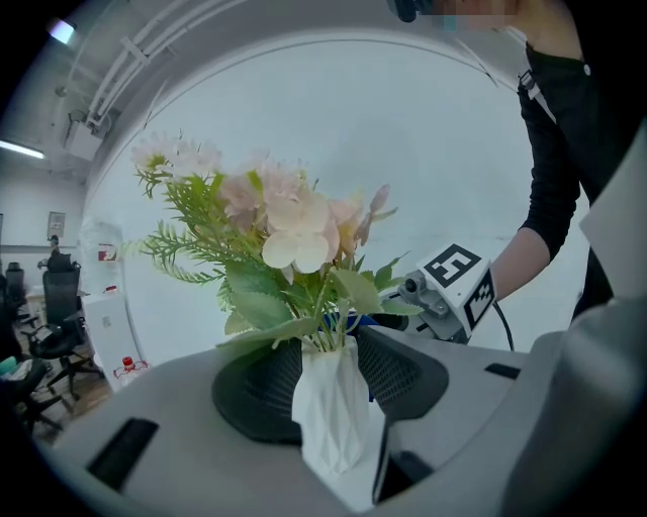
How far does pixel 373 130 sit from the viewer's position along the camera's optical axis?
36.6 cm

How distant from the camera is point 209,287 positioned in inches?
16.53

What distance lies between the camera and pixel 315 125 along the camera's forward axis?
38.5 centimetres

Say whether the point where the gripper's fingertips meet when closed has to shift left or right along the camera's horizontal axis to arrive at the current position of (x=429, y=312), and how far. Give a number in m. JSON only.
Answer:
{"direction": "right", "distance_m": 0.109}

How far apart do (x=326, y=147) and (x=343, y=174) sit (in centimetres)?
10.1

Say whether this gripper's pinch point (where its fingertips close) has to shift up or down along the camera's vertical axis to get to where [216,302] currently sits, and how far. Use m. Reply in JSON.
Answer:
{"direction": "down", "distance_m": 0.094}

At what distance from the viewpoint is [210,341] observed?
0.415 m

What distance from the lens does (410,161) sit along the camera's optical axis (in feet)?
1.169

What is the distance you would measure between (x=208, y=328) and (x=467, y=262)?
670mm

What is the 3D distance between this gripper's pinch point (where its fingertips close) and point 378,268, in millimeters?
291

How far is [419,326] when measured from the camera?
0.146 meters

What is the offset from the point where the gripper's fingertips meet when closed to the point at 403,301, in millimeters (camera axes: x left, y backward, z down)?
(-99, -78, 8)

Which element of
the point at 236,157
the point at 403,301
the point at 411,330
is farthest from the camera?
the point at 236,157

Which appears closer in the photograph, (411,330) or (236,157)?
(411,330)

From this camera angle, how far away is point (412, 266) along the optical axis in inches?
14.11

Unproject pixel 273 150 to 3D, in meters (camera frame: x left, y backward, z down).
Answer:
(0.158, -0.402, -0.325)

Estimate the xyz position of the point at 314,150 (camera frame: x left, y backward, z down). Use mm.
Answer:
(29, -387, -304)

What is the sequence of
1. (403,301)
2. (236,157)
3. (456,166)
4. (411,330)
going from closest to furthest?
(411,330) < (403,301) < (456,166) < (236,157)

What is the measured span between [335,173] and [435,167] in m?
0.296

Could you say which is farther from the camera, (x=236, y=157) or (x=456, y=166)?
(x=236, y=157)

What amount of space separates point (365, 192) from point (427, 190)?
0.575 ft

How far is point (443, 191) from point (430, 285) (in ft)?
1.168

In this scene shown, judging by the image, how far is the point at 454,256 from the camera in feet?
0.490

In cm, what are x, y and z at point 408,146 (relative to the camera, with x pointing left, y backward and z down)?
(-24.5, -35.6, -32.1)

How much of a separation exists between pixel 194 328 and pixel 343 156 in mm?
762

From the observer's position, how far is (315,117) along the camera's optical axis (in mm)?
385

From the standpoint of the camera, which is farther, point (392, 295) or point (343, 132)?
point (343, 132)
